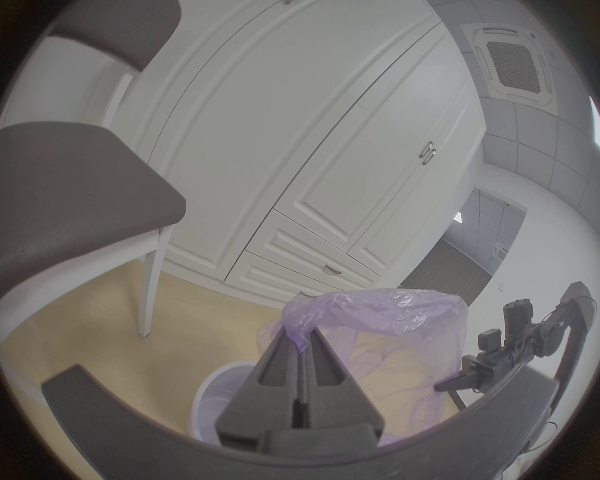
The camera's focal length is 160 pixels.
Calculate the distance from the spot at (327, 176) to the spot at (411, 166). Answer in centimeters. -> ~41.1 centimetres.
How far off is the spot at (411, 166) from whoever took this picture (centimeters)? -> ~57.6 centimetres.
how far away is the spot at (235, 366) from the camera in this shot
Answer in centimeters. -> ~24.4 centimetres.
Quick one: depth of the spot at (334, 175) (centimeters)? -> ~51.5 centimetres.
Is the camera more than 52 centimetres away from the spot at (294, 268)? Yes or no? -> Yes.
I want to know how far the spot at (327, 176) is from the camera. Answer in centimeters. -> ~51.0 centimetres.
